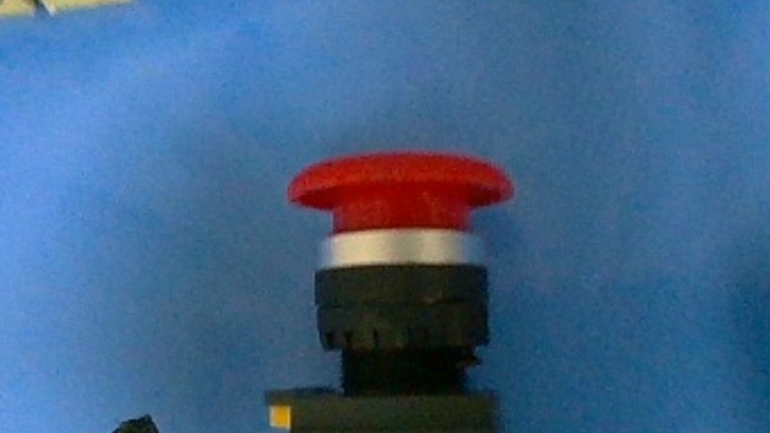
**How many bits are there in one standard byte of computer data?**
Eight bits

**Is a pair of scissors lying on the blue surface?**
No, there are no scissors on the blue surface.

**Report fingertip-to-button at <395, 431> range. Give it in centimetres.**
roughly 3.6cm

**State whether the spot at <728, 250> appears left or right of the gripper.**
right

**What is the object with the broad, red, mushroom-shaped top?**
It is a push button.

**How far must the jaws travel forward to reach the level of the spot at <728, 250> (centimetres)?**
roughly 6.7cm

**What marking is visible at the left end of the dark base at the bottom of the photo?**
There is a small yellow patch at the left end of the base.

